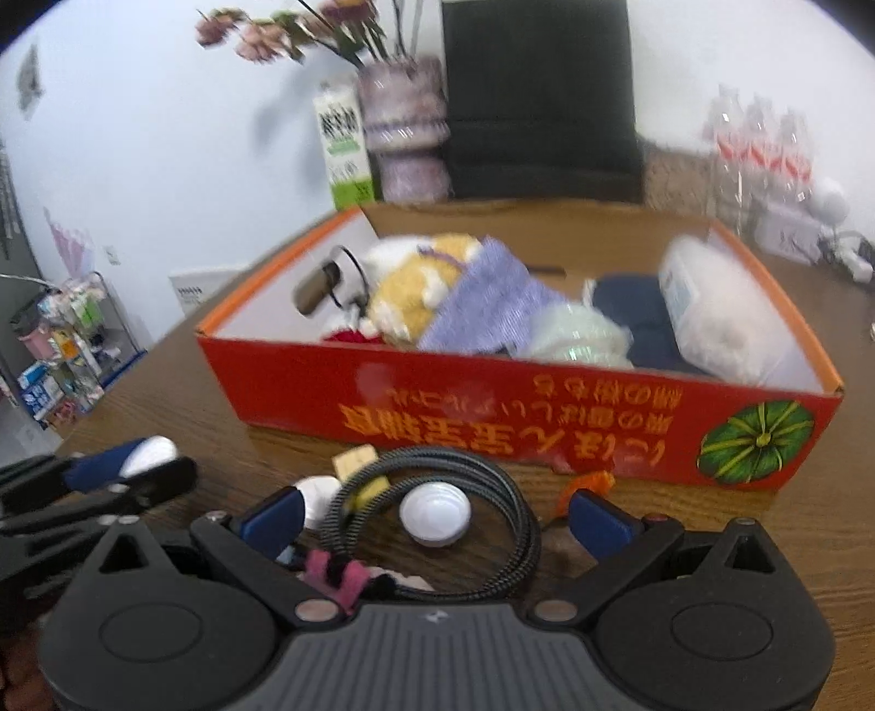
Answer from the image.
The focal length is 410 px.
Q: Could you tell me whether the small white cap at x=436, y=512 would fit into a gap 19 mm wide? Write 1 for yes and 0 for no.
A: 0
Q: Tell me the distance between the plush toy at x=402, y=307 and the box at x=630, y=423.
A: 151 mm
